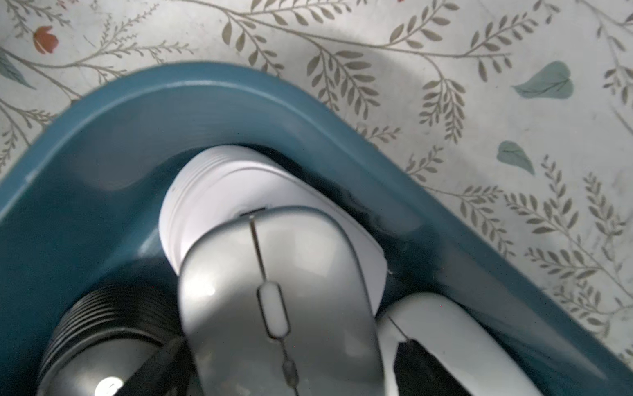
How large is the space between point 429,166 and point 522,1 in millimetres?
92

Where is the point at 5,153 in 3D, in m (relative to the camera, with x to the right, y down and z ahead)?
(-0.142, -0.019, 0.115)

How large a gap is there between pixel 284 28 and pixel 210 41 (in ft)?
0.12

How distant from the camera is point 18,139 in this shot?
11.6cm

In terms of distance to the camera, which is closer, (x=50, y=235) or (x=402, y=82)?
(x=50, y=235)

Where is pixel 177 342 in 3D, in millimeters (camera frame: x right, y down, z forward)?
(-45, 43, 86)

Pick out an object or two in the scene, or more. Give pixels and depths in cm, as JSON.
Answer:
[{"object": "dark teal storage box", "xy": [128, 126], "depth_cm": 6.9}, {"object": "grey mouse", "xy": [277, 318], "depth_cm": 8.9}, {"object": "black mouse", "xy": [85, 365], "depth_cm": 8.9}]

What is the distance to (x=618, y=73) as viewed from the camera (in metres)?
0.15

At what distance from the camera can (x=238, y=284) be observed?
0.294 ft

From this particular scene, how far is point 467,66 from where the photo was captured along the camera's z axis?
0.472 feet

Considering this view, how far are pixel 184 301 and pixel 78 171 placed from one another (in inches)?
1.88

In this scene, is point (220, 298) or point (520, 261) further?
point (520, 261)

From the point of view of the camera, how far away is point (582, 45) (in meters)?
0.15

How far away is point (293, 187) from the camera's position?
0.10 metres

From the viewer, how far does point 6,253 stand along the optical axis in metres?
0.06

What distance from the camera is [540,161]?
0.15m

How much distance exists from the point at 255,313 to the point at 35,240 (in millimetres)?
64

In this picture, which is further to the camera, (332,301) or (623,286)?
(623,286)
